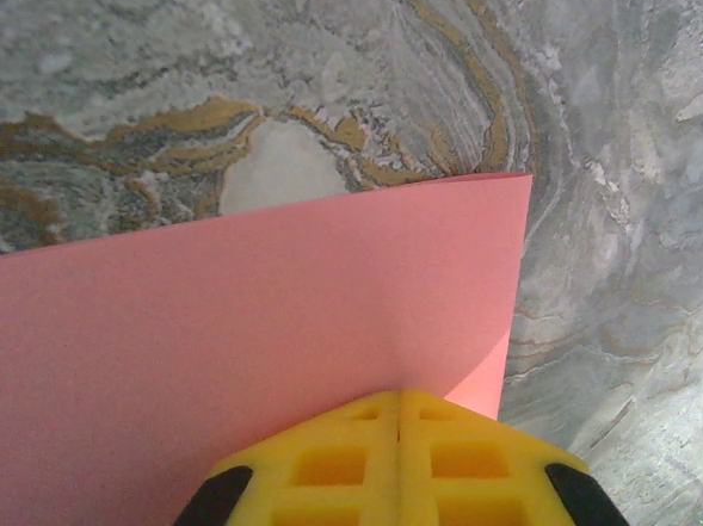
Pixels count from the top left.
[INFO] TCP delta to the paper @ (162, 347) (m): left by 0.031, up by 0.032 and back by 0.019
